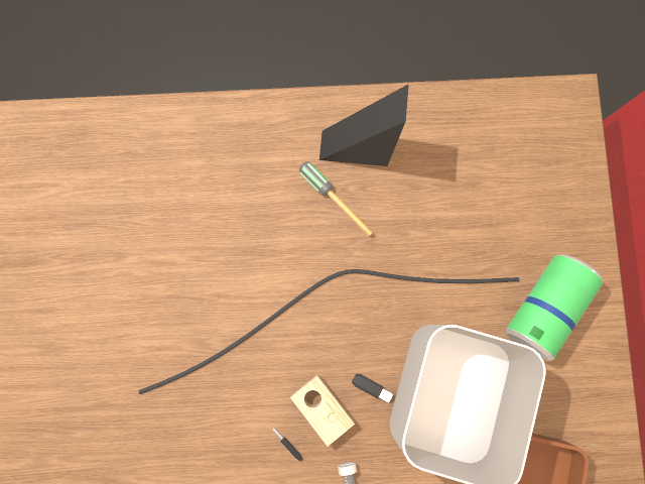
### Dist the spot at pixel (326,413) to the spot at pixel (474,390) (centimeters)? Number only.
19.4

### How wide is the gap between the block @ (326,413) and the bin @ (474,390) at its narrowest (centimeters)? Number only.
4.6

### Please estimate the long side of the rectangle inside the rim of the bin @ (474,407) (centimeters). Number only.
15.4

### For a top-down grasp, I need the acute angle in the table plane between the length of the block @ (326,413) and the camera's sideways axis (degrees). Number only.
52

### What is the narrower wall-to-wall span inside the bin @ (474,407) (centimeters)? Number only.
12.7

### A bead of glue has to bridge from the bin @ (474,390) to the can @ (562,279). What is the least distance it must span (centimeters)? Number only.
1.3

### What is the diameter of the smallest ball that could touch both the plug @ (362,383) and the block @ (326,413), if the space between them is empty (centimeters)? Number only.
2.8

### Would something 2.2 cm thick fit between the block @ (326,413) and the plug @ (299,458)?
yes

